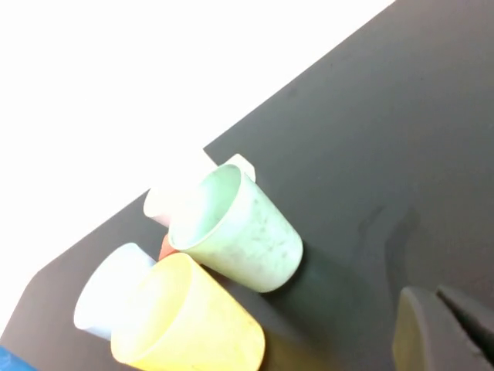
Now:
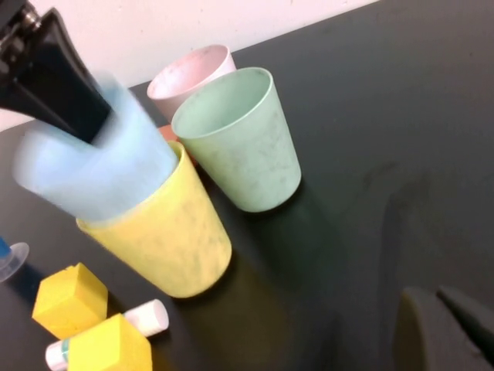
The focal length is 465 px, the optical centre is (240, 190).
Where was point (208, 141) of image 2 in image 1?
[202, 247]
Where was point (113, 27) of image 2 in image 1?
[106, 151]
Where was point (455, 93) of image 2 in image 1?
[416, 120]
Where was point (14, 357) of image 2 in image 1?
out of view
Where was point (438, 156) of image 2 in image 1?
[417, 188]
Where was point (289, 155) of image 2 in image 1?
[283, 230]
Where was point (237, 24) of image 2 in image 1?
[211, 112]
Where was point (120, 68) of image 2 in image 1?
[122, 183]
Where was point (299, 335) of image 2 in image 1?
out of view
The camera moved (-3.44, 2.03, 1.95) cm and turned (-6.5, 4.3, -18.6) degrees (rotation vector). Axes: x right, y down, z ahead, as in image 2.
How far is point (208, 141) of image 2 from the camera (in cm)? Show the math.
In image 1: (202, 247)
Lens distortion: small
Without the rotation = (202, 247) rotated by (6.5, -4.3, 18.6) degrees = (160, 174)
Shift in x = 160 - 208 = -48 px
Pixels from centre = 160 - 240 = -80 px
Depth = (focal length * move right - pixels from centre * move ahead) / shift = (465 * (-3.44) - (-80) * 1.95) / (-48) = (-1599.6 - (-156)) / (-48) = -1443.6 / (-48) = 30.1 cm
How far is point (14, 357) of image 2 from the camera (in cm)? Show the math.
In image 1: out of view, so can't triangulate
Estimated depth ≈ 34.9 cm
